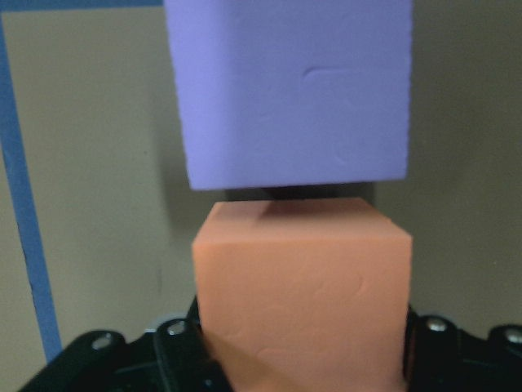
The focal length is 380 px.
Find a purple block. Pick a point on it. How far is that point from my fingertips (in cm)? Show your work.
Where the fingertips would meet: pixel (295, 287), depth: about 15.9 cm
Purple block: pixel (294, 86), depth: about 9.9 cm
Ahead = object depth - fingertip depth = 9.9 - 15.9 = -6.0 cm
Right of the fingertips: about -0.4 cm
Down from the fingertips: about -6.7 cm
Distance = sqrt(ahead^2 + right^2 + down^2) = sqrt((-6.0)^2 + (-0.4)^2 + (-6.7)^2) = 9.0 cm
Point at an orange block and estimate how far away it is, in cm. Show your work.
Pixel: (303, 279)
Opposite edges: (198, 295), (408, 295)
Apparent span = 408 - 198 = 210 px
Physical span: about 6.0 cm
Distance = focal length * physical span / apparent span = 380 * 6.0 / 210 = 10.9 cm
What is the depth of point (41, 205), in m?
0.176
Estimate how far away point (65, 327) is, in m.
0.193
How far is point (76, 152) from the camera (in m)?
0.169
